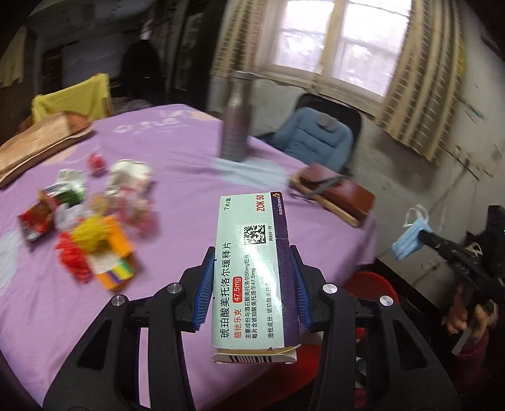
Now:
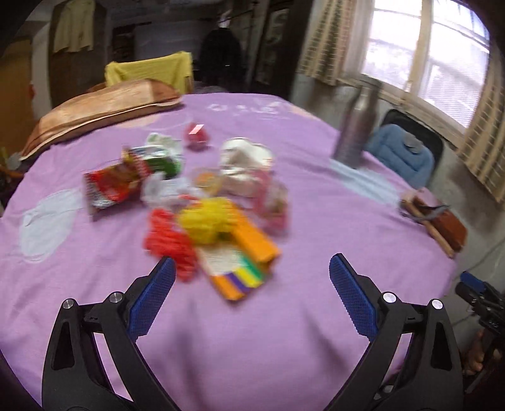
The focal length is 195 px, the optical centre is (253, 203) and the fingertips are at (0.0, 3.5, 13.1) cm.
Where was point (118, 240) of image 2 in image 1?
[46, 262]
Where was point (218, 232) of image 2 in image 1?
[98, 241]
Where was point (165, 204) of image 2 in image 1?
[69, 228]
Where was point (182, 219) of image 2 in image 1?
[73, 235]
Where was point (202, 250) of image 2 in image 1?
[92, 256]
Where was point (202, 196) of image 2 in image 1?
[92, 215]
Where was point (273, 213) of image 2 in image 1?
[137, 220]
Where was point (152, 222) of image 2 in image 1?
[60, 242]
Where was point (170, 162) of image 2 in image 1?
[73, 193]
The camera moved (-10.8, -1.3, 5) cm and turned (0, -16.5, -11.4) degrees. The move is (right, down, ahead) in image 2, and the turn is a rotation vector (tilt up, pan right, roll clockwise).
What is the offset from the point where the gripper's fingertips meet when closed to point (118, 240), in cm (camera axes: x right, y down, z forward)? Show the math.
Same point in image 1: (46, 262)
Lens distortion: large, but it mostly cancels out here
With the camera's turn undone = (46, 262) rotated by (0, 16.5, 11.4) degrees = (134, 221)
Disparity in y = 221 - 240 = -19 px
Pixels from centre = 221 - 203 = 18 px
Depth = (focal length * move down - pixels from centre * move ahead) / disparity = (195 * (-1.3) - 18 * 5) / (-19) = (-253.5 - 90) / (-19) = -343.5 / (-19) = 18.1 cm
Right of the camera ≈ -15.5 cm
Down from the camera ≈ 4.3 cm
Offset = (right, down, depth) - fingertips = (-15.5, 4.3, 18.1) - (0.0, 3.5, 13.1) = (-15.5, 0.8, 5.0) cm
Between the fingers? no
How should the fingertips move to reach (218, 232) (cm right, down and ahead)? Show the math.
Same point in image 1: (98, 241)
Lens distortion: too large to triangulate
Depth ≈ 19.2 cm
Right of the camera ≈ -3.5 cm
Down from the camera ≈ 3.0 cm
Offset = (right, down, depth) - fingertips = (-3.5, 3.0, 19.2) - (0.0, 3.5, 13.1) = (-3.5, -0.5, 6.1) cm
Between the fingers? no
